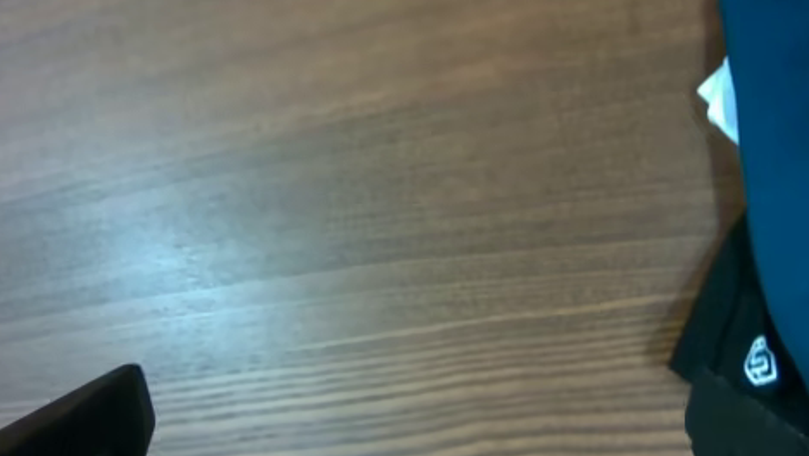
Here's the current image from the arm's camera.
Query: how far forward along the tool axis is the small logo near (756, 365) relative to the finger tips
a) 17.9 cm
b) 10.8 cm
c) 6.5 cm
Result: b) 10.8 cm
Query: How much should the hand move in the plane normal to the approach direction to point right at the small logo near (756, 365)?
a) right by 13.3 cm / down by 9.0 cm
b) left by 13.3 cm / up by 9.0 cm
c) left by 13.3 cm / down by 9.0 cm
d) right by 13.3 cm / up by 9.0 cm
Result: a) right by 13.3 cm / down by 9.0 cm
